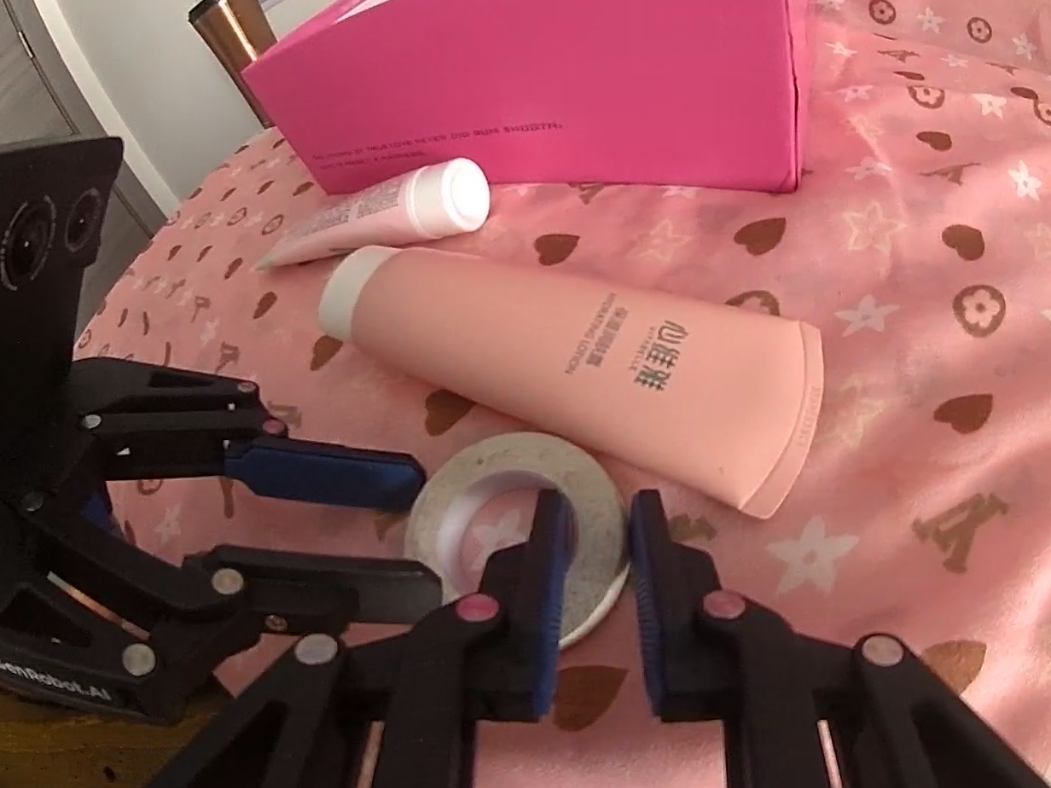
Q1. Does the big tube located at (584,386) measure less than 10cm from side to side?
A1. Yes.

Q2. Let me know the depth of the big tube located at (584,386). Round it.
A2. That's 14cm.

